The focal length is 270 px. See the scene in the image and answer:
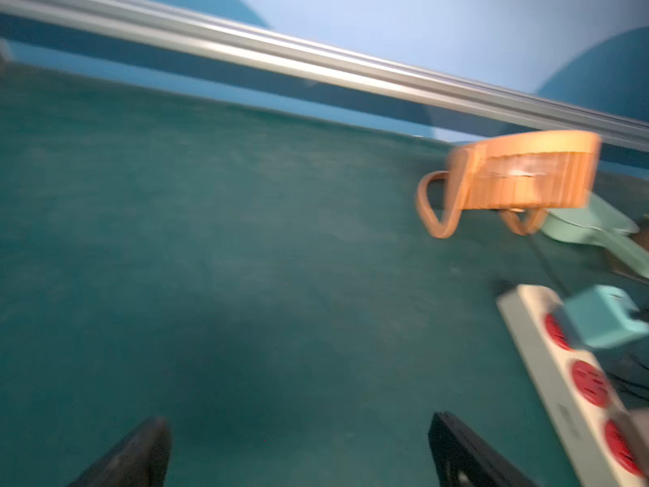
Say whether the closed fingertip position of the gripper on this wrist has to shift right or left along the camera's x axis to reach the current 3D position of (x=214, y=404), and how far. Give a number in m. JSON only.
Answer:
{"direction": "left", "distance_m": 0.068}

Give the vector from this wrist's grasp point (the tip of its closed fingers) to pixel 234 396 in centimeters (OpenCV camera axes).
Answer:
(-5.6, 4.8, 9.1)

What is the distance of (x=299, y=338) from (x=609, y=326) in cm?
24.7

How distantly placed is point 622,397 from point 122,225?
49.3 cm

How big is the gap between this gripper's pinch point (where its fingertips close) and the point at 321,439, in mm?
120

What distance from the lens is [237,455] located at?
0.168m

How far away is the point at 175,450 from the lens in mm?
159

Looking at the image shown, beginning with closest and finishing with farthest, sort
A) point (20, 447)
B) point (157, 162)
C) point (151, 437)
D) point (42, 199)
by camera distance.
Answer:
point (151, 437) → point (20, 447) → point (42, 199) → point (157, 162)

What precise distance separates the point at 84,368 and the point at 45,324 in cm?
4.3

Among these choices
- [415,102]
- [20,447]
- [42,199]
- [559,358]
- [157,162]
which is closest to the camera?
[20,447]

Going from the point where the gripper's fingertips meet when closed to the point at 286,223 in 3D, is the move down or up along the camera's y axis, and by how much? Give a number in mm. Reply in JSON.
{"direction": "up", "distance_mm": 72}

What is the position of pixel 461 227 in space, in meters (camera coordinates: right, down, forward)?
(0.166, -0.018, 0.351)

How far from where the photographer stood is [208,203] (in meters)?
0.264

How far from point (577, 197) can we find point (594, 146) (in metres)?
0.043

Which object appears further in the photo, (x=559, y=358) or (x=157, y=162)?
(x=157, y=162)

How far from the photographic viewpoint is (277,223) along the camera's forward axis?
0.901 ft

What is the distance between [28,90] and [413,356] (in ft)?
1.556

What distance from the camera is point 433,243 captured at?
1.056 ft

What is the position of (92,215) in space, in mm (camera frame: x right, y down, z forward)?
(-205, -23, 223)

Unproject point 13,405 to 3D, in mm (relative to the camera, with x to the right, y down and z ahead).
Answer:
(-190, 92, 146)

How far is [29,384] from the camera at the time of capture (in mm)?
153

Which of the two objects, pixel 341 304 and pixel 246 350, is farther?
pixel 341 304

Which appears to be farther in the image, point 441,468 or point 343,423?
point 343,423

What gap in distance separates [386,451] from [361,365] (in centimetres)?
5.6

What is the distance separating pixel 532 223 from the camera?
1.247ft

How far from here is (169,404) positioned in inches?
6.70

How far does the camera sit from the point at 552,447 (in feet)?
0.769
